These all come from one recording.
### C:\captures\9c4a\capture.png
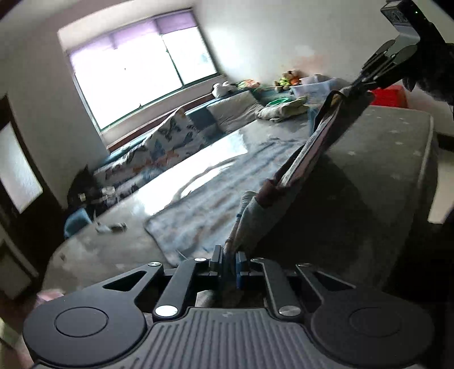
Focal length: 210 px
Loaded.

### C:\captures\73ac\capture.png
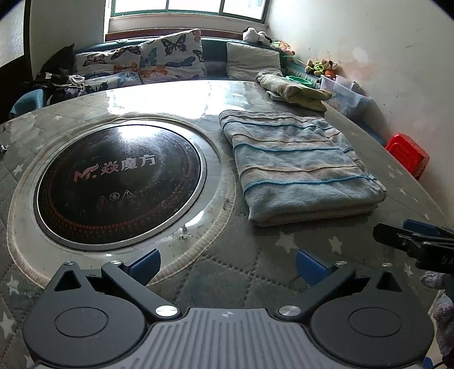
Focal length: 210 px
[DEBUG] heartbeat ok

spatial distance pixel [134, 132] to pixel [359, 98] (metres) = 1.68
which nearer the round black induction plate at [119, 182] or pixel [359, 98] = round black induction plate at [119, 182]
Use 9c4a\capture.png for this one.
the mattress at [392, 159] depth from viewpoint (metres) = 0.31
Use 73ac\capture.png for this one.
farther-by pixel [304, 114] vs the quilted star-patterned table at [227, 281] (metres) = 0.29
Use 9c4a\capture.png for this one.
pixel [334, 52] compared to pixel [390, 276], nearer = pixel [390, 276]
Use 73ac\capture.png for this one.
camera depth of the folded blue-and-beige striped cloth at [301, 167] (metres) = 0.25
